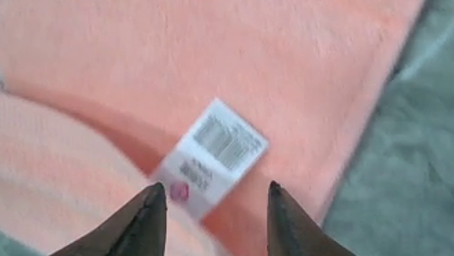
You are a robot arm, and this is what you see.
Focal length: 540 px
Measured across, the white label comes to 3.1cm.
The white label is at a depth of 23.1cm.
